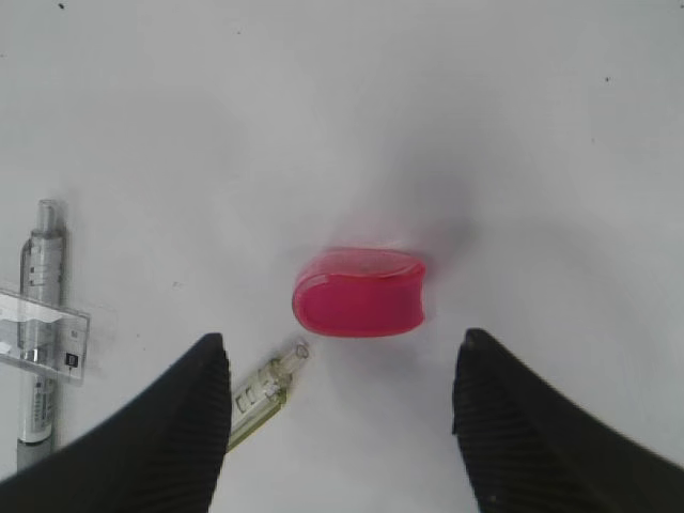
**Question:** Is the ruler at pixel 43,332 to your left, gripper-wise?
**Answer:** yes

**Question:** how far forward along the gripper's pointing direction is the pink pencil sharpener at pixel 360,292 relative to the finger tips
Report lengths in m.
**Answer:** 0.029m

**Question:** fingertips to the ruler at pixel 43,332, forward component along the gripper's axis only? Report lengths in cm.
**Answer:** 6.6cm

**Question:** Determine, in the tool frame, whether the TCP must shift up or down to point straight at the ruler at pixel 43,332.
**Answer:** down

